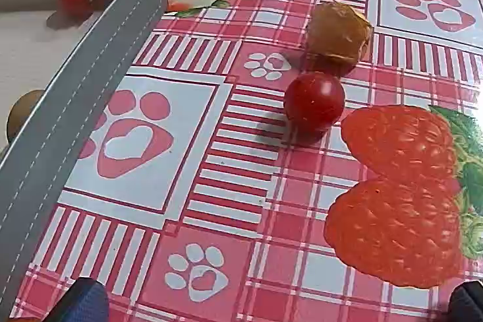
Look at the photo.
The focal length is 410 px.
[request] If the small round red tomato at (314, 100) were pushed a little toward the right edge of the frame, would it get farther from the centre?
[reply] yes
[request] Which way should the camera turn, left or right, for the small round red tomato at (314, 100) to leave the frame before whatever is at the centre of the current view does?
[reply] left
